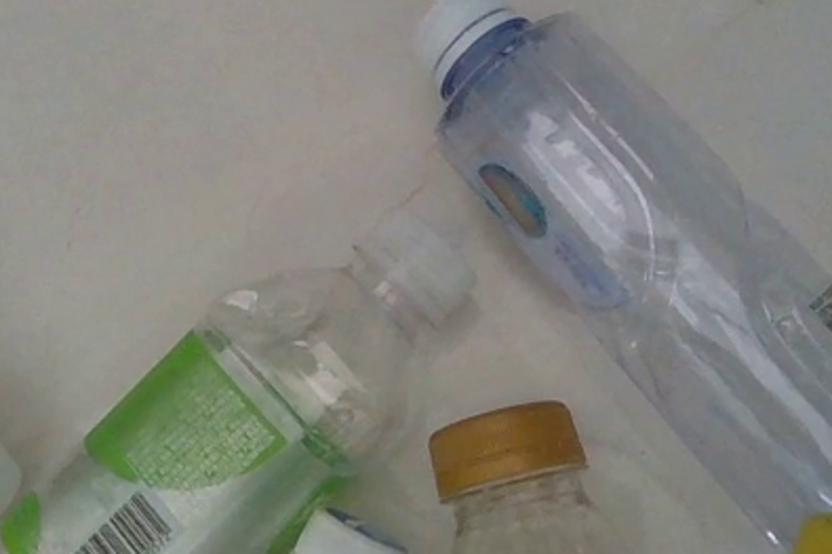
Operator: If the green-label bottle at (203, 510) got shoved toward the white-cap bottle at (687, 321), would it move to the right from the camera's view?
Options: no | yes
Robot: yes
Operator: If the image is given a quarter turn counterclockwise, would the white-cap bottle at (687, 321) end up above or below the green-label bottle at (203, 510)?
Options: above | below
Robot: above
